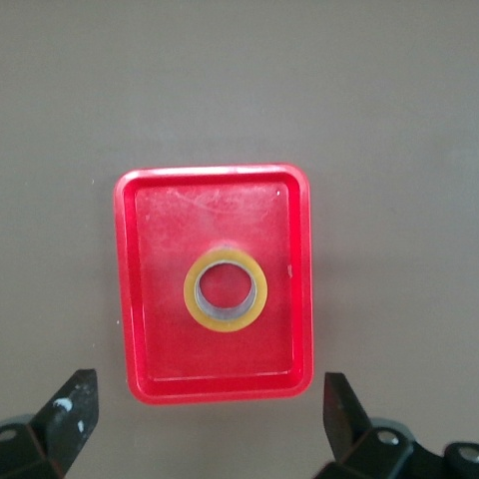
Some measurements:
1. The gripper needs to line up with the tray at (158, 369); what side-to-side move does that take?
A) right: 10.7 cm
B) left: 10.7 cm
B)
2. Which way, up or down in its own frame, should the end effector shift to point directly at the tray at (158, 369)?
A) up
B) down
B)
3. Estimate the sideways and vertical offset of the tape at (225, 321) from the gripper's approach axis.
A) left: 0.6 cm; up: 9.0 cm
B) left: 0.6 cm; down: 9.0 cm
B)
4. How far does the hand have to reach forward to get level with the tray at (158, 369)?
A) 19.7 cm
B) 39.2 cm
B)
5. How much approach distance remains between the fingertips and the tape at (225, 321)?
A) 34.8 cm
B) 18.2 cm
A)
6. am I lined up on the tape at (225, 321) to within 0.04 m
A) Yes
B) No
B)
